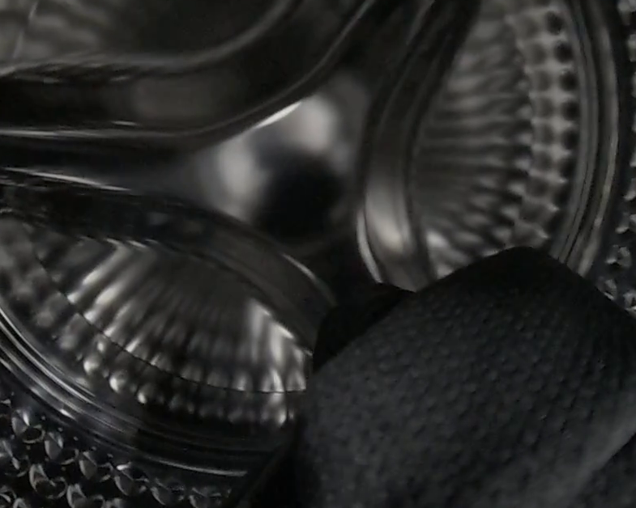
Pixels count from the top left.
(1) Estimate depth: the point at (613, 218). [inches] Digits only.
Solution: 11.1
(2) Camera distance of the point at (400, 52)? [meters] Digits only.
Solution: 0.211
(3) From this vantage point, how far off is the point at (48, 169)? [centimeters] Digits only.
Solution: 22.7
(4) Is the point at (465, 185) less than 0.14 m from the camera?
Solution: No
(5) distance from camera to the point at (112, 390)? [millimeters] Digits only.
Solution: 309
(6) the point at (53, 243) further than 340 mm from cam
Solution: No
